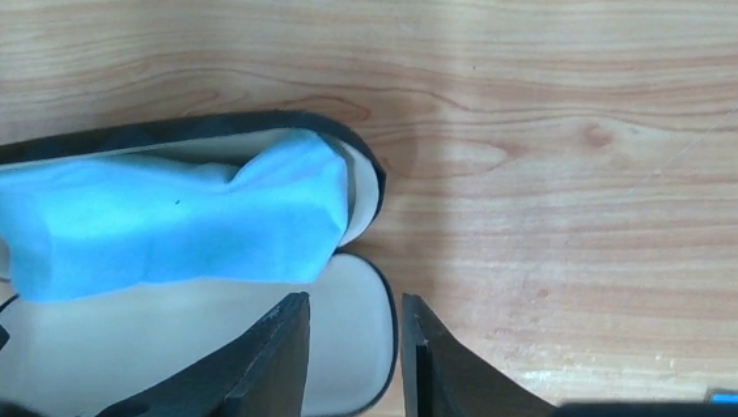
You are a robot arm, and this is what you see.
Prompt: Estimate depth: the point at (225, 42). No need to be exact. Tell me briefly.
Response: Relative to the camera, the point at (225, 42) sits at a depth of 8 in.

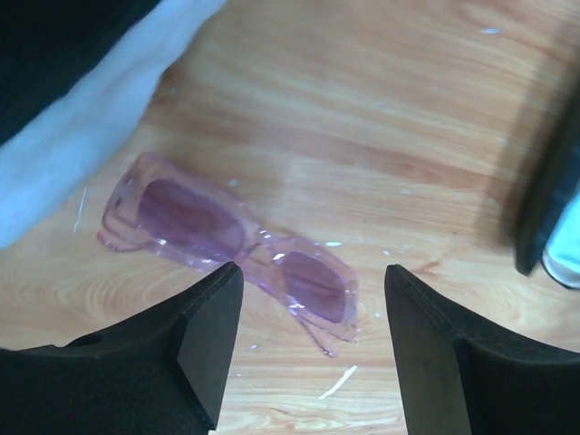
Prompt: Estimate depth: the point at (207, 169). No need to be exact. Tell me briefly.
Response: Relative to the camera, the point at (207, 169) sits at a depth of 8 in.

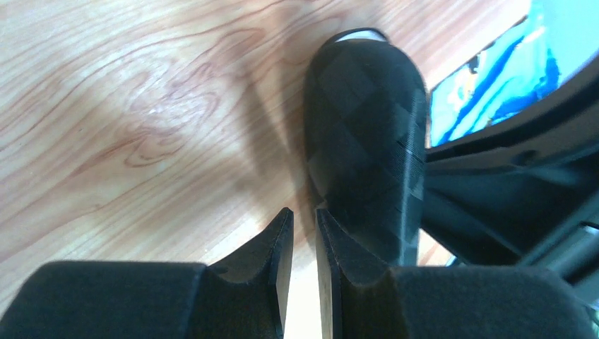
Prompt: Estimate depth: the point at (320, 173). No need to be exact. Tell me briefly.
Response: Relative to the camera, the point at (320, 173) sits at a depth of 6 in.

